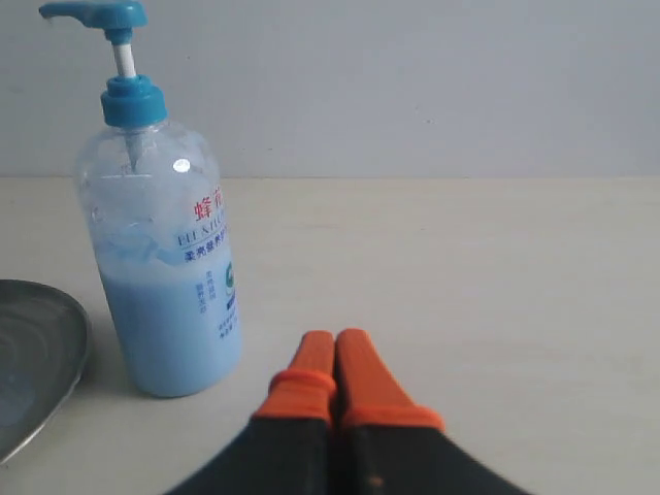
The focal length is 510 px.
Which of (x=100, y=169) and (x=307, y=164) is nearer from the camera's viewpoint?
(x=100, y=169)

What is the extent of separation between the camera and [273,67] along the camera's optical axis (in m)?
0.631

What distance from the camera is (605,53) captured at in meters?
0.596

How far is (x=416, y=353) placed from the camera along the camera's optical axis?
0.406 m

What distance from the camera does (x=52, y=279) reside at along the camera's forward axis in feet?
1.674

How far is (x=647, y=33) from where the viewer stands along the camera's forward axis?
1.905 feet

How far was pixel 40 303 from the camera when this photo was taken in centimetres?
45.8

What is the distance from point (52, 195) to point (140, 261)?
1.475 feet

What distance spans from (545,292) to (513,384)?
126mm

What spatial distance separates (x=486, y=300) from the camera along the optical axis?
18.23 inches

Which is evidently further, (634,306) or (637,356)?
(634,306)

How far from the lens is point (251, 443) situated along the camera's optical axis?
73 millimetres

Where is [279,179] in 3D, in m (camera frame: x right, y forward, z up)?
(-0.067, 0.705, 0.068)

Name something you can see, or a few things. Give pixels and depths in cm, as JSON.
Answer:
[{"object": "bottle", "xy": [166, 268], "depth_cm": 31.9}]

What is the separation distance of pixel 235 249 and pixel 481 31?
0.376 metres

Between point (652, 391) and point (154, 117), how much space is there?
1.273 ft

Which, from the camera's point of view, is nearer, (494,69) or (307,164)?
(494,69)

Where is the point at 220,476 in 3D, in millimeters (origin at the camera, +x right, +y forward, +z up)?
(-14, 65, -31)
